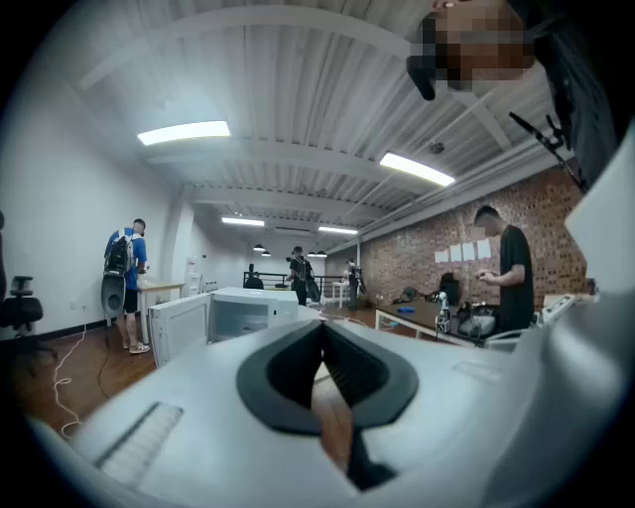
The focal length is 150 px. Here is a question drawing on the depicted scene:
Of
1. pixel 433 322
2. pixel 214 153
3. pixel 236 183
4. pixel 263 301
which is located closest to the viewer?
pixel 263 301

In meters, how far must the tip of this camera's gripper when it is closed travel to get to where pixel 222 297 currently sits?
0.661

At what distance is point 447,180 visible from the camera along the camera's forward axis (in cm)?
140.8

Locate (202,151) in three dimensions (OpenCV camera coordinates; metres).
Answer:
(-1.546, -1.304, 1.526)

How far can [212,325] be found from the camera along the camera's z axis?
0.565 metres

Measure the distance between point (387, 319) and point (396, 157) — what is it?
3027mm

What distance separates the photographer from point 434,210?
2436mm

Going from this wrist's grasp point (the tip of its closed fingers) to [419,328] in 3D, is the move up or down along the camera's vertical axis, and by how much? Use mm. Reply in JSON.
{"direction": "down", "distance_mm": 544}

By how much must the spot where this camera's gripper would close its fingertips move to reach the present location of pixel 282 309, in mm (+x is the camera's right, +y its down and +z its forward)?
(-154, 215, 492)

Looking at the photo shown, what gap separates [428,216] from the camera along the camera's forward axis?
2.580m

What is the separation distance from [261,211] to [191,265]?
2.444 meters

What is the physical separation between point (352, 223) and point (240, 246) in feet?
12.758

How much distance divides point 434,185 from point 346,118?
2147 millimetres

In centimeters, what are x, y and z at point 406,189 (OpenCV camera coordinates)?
(149.7, -96.3, 217.0)

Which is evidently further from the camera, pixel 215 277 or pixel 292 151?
pixel 215 277

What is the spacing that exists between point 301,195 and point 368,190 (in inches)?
57.74

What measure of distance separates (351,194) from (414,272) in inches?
86.28

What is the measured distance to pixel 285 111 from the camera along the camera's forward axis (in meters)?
1.317

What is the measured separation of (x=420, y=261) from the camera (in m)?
2.738

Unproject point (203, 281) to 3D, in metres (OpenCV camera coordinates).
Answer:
(-3.367, 1.039, 3.784)

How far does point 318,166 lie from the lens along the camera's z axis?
6.217 ft

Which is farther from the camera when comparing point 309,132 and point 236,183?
point 236,183

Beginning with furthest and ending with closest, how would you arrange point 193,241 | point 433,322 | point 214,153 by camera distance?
1. point 193,241
2. point 214,153
3. point 433,322

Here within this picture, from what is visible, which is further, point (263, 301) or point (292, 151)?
point (292, 151)

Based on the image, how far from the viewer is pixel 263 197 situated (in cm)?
305.9

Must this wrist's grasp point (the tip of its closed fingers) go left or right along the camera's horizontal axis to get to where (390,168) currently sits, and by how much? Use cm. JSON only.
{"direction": "right", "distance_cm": 118.5}

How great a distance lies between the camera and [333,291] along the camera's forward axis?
4.377m
